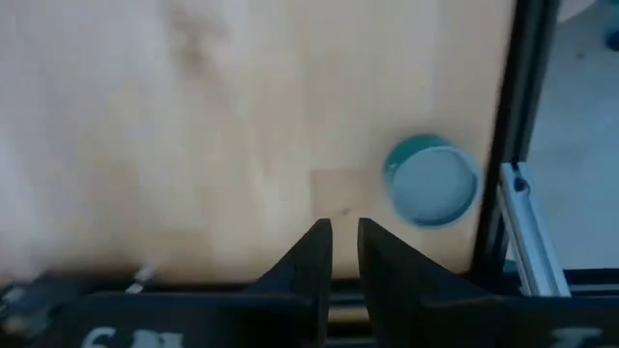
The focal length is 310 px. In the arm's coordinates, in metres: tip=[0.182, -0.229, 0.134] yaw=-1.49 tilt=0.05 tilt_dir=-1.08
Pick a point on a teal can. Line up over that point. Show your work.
Teal can: at (430, 172)
Going straight down, the gripper lands at: (317, 142)
Error right in the picture ≈ 0.079 m
Error up in the picture ≈ -0.015 m
Picture right, in the arm's axes = (cos(yaw), sin(yaw)) = (cos(-1.49), sin(-1.49)) = (0.081, -0.997)
Picture up, in the arm's axes = (-sin(yaw), cos(yaw)) = (0.997, 0.081)
Move = error right × picture right + error up × picture up = 0.079 × (0.081, -0.997) + (-0.015) × (0.997, 0.081) = (-0.009, -0.080) m
Target = tip + move = (0.182, -0.229) + (-0.009, -0.080) = (0.173, -0.309) m
Distance to move = √((-0.009)² + (-0.080)²) = 0.081 m
Lined up before moving (within 0.02 m)? 0.081 ≥ 0.02, so no
